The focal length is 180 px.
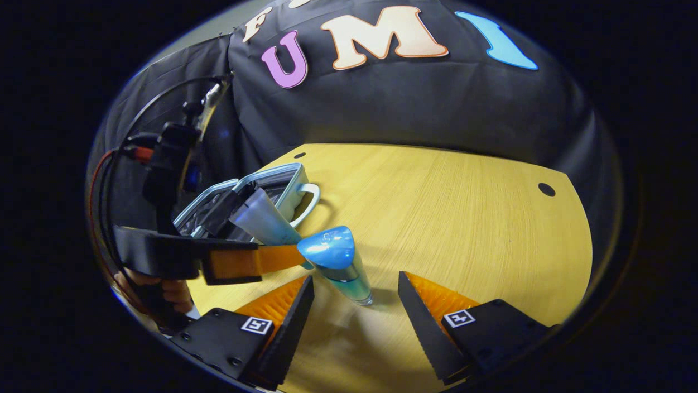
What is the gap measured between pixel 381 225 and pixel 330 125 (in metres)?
0.556

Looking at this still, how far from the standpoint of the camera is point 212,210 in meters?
0.350

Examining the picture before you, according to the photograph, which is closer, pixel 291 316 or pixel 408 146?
pixel 291 316

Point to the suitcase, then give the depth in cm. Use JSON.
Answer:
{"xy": [296, 177], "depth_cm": 39.3}

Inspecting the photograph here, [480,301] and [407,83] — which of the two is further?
[407,83]

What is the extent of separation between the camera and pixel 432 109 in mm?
428

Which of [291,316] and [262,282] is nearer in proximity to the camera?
[291,316]

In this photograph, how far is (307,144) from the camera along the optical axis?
34.11 inches

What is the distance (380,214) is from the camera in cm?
34.1

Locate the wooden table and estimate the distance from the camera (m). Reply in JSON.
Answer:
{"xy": [469, 219], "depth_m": 0.265}

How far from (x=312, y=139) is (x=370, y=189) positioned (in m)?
0.531

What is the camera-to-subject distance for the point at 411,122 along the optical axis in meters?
0.499

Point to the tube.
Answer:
(263, 221)

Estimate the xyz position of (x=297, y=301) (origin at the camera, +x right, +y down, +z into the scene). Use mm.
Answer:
(-36, 80, 99)

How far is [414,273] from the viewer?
21.9 centimetres

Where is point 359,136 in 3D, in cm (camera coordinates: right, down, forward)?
(4.0, -25.9, 65.2)

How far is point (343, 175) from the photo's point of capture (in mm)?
505

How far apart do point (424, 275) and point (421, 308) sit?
14.6 centimetres

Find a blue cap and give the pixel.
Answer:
(338,255)

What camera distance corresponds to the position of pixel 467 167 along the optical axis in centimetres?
39.0

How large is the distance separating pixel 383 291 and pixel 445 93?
54.6 cm
